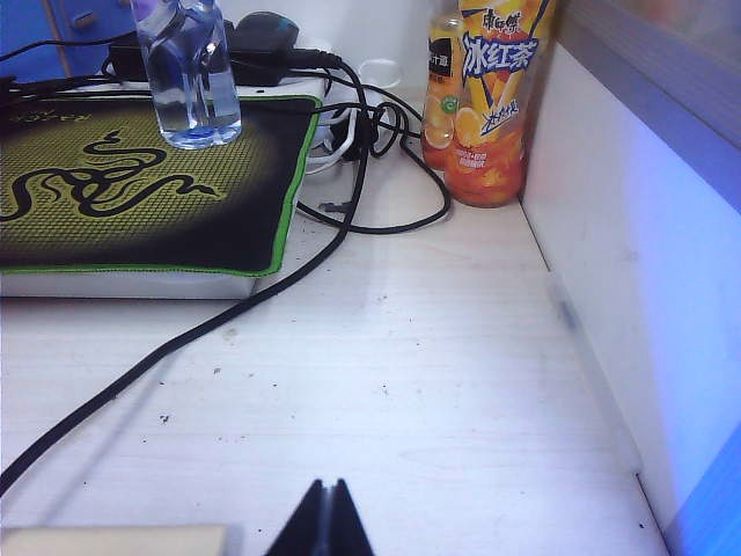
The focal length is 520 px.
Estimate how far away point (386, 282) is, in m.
0.361
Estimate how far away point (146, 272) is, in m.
0.263
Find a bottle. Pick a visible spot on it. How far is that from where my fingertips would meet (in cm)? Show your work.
Where the fingertips would meet: at (328, 481), depth ≈ 9.6 cm
Bottle: at (181, 31), depth ≈ 32.9 cm
Forward = object depth − fingertip depth = 32.9 − 9.6 = 23.3 cm
Right of the fingertips ≈ -11.3 cm
Down from the fingertips ≈ -18.9 cm
Total distance = √(forward² + right² + down²) = √(23.3² + (-11.3)² + (-18.9)²) = 32.1 cm
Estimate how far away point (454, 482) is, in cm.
24.2
